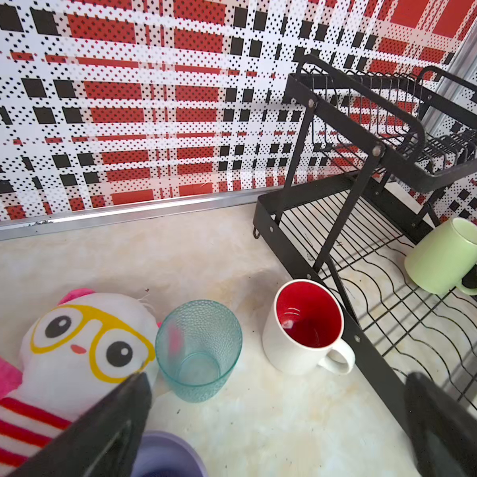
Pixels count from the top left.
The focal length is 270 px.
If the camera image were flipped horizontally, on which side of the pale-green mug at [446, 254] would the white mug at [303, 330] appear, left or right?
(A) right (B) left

A

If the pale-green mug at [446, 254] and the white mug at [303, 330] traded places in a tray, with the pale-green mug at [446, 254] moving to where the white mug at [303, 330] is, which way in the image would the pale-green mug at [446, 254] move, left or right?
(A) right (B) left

B

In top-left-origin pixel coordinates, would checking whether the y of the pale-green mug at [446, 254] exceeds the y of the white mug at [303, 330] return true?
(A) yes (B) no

B

